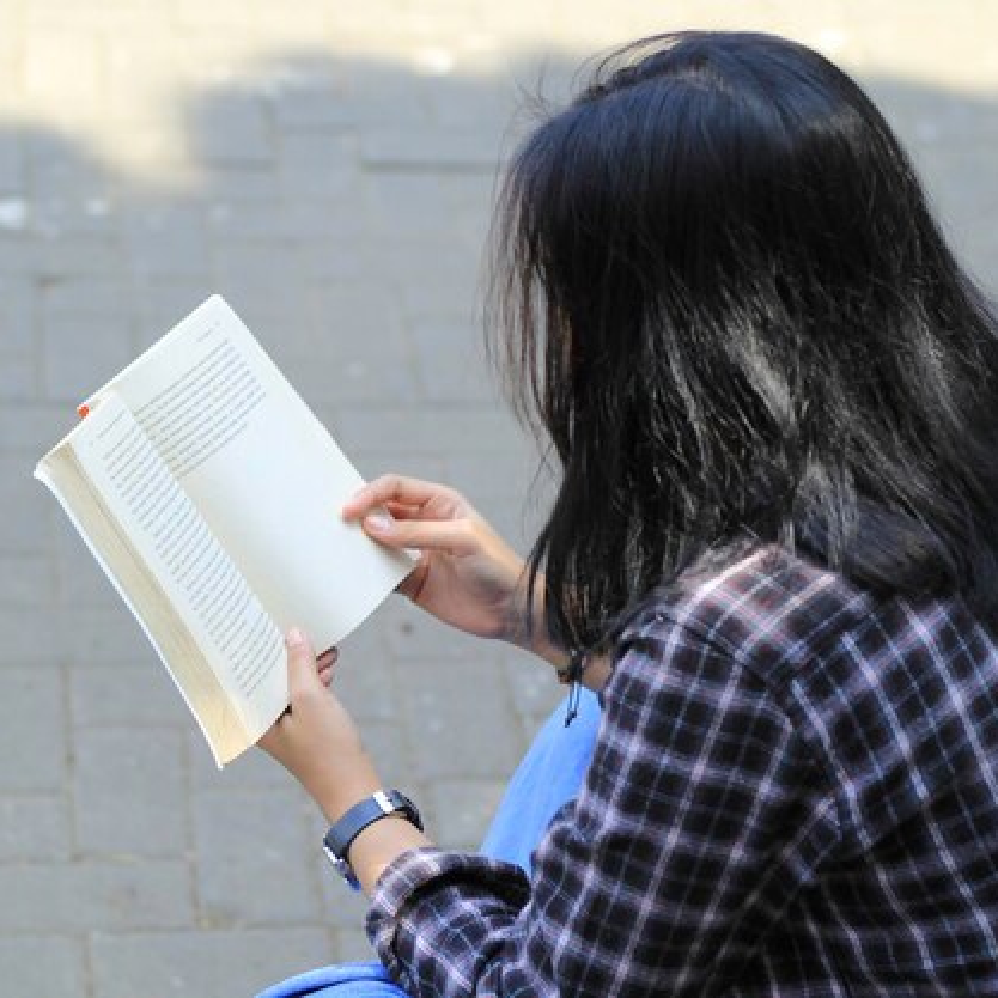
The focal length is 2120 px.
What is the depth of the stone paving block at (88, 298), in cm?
399.8
